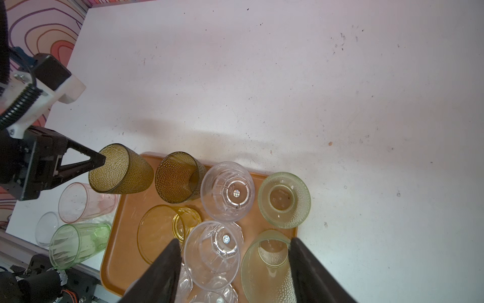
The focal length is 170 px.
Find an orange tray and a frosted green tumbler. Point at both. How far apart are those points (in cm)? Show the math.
Orange tray: pixel (123, 266), depth ≈ 36.0 cm
Frosted green tumbler: pixel (79, 240), depth ≈ 31.8 cm
Difference across the image ≈ 9.2 cm
Depth difference = 36.0 − 31.8 = 4.2 cm
Straight-line distance = √(difference across the image² + depth difference²) = √(9.2² + 4.2²) = 10.1 cm
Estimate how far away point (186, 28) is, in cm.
46.7
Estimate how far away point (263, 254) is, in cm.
29.6
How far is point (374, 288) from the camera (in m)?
0.26
